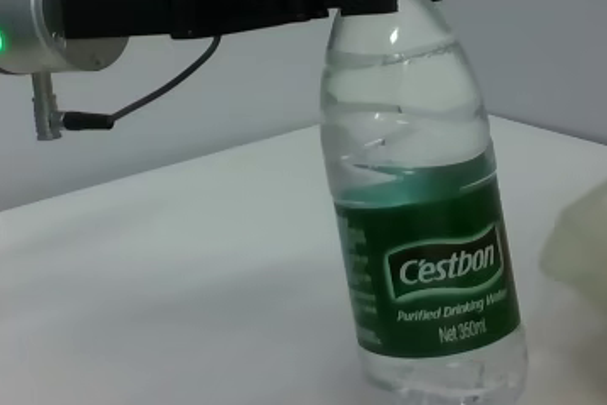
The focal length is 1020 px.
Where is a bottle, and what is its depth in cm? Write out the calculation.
Position in the image: (406, 129)
Edge pixels: (332, 191), (494, 162)
Apparent size = √((494 - 332)² + (191 - 162)²) = 165 px
Real size ≈ 5.6 cm
Depth = focal length × real size / apparent size = 1020 × 5.6 / 165 = 34.6 cm
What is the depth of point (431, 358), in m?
0.351
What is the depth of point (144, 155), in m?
0.893
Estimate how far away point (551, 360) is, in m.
0.459
